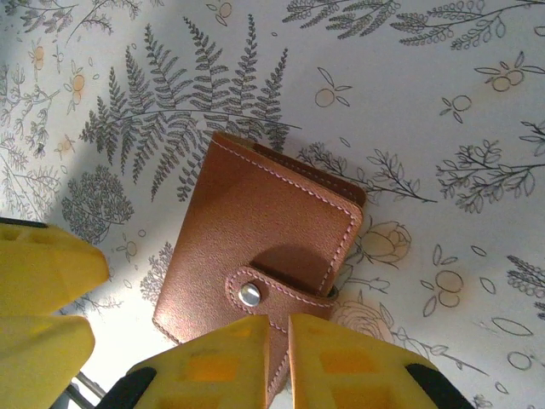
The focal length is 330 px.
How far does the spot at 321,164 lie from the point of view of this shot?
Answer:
14.3 cm
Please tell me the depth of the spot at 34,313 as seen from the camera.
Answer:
15.0 cm
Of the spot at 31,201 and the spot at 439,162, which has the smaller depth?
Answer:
the spot at 439,162
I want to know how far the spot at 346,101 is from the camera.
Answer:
13.7 cm
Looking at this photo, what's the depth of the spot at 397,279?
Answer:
12.9 cm
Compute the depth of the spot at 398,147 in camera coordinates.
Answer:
12.8 cm
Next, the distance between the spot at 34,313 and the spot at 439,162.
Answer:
18.5 cm
